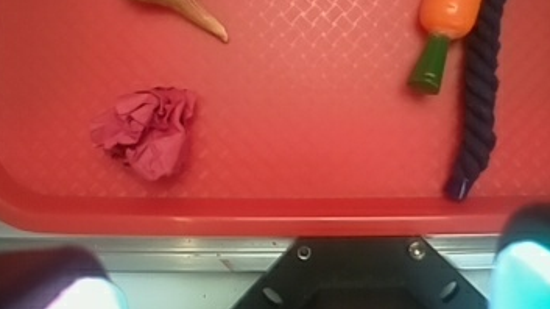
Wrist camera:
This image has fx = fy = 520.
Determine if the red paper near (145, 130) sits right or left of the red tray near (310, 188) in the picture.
left
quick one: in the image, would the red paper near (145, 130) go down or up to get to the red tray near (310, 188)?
down
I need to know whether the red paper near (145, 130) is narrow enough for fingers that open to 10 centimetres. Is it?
Yes
